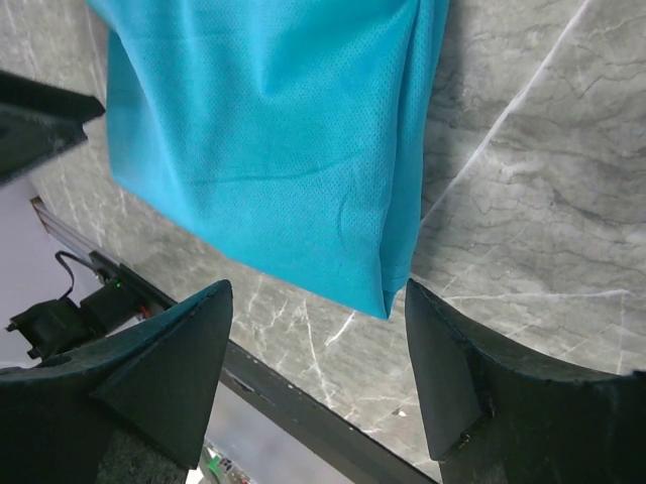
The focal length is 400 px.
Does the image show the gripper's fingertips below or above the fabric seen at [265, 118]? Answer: Below.
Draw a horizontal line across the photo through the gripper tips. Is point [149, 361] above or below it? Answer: Below.
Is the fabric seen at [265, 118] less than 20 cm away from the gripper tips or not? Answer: Yes.
